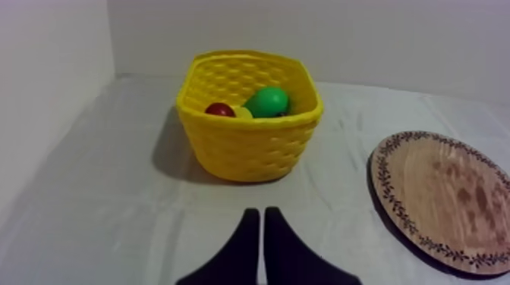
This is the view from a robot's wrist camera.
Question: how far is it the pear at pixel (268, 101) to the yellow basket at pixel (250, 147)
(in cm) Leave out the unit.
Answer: 14.7

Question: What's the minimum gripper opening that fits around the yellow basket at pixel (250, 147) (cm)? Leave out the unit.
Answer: 16.8

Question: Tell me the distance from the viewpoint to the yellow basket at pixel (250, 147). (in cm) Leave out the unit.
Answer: 33.2

